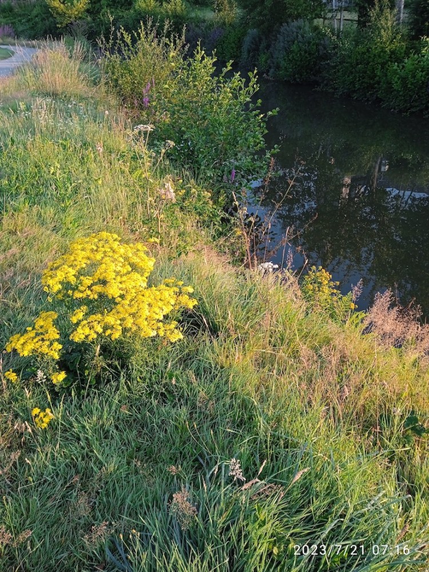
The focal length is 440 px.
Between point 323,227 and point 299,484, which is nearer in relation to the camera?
point 299,484

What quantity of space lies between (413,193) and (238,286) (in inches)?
234

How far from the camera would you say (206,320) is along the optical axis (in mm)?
3115

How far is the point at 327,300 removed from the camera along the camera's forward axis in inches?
161

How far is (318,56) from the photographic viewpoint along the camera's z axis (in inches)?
732

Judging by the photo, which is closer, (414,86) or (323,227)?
(323,227)

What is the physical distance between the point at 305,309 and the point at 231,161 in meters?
3.35

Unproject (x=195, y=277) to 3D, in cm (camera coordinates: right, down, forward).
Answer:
(-15, -7, 343)

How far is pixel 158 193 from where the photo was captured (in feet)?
15.9

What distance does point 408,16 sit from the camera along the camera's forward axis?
15.0 m

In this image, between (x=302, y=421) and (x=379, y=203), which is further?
(x=379, y=203)

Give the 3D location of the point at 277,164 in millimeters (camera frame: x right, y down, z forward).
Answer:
(1339, -2576, 9289)

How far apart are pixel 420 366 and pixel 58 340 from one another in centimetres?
246

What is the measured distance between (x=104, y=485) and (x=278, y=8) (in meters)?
24.8

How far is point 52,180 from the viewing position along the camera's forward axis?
470 cm

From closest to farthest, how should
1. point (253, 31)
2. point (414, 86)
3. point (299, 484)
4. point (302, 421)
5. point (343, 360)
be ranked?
point (299, 484) → point (302, 421) → point (343, 360) → point (414, 86) → point (253, 31)

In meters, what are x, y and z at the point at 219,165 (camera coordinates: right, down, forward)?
(0.08, -1.73, 6.28)

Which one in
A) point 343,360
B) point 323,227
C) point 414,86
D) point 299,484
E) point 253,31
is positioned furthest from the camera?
point 253,31

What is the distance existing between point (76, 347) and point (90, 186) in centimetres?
273

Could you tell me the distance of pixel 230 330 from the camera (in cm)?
295

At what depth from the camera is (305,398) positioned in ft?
7.82

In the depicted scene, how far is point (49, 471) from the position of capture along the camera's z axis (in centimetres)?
199

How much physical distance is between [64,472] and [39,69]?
10298 millimetres
